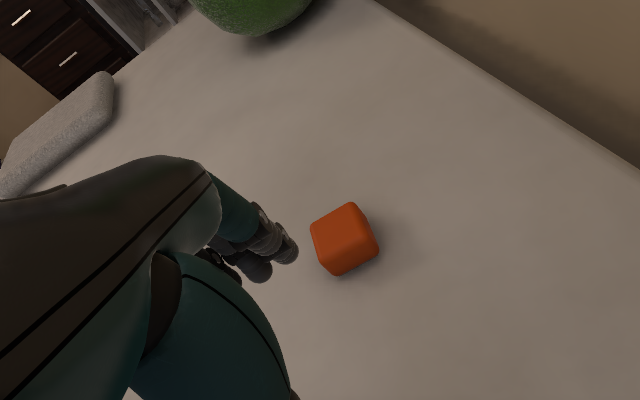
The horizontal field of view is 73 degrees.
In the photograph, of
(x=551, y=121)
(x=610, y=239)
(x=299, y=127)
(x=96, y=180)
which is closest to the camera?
(x=96, y=180)

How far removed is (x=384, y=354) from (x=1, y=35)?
354.7 cm

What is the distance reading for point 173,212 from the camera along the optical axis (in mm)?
101

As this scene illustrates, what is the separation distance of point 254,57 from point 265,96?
16.8 cm

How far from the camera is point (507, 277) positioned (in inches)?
14.77

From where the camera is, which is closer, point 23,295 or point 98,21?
point 23,295

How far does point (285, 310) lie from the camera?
18.78 inches

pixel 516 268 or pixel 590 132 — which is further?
pixel 590 132

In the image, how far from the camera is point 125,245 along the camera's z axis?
0.08 meters

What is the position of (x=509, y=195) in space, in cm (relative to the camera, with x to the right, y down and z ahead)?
(18.4, -0.4, 42.0)

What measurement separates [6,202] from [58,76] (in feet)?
12.15

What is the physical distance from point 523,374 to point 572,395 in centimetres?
3.3

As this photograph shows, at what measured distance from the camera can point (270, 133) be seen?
70.2cm

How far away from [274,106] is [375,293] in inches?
16.73

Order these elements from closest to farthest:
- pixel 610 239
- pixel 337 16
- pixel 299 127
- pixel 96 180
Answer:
1. pixel 96 180
2. pixel 610 239
3. pixel 299 127
4. pixel 337 16

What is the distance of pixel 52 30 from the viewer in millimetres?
2993

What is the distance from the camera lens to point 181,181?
114 mm

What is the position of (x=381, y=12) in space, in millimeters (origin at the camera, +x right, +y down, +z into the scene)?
(106, -324, 748)

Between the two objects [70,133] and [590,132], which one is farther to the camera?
[70,133]

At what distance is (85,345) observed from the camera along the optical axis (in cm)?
6.0

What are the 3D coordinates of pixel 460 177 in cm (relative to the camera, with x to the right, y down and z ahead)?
(15.0, -2.4, 46.1)

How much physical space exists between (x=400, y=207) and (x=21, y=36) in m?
3.42

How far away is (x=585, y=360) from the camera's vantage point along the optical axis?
0.31 meters
